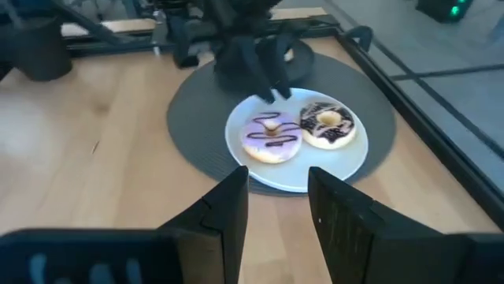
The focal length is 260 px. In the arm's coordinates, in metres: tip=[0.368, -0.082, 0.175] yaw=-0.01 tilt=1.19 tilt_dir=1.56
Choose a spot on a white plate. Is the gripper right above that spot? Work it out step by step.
White plate: pixel (346, 162)
Where the gripper would land: below the image
Offset right in the image ≈ 0.108 m
Offset up in the image ≈ 0.158 m
Image right, in the arm's axes = (cos(yaw), sin(yaw)) = (cos(-0.01), sin(-0.01)) = (1.000, -0.010)
Image up, in the arm's axes = (-sin(yaw), cos(yaw)) = (0.010, 1.000)
Move = offset right * image right + offset up * image up = 0.108 * (1.000, -0.010) + 0.158 * (0.010, 1.000) = (0.110, 0.157) m
Target = tip + move = (0.368, -0.082) + (0.110, 0.157) = (0.478, 0.075) m
Distance to move = sqrt(0.110^2 + 0.157^2) = 0.192 m
Lined up (within 0.02 m)? 0.192 >= 0.02, so no
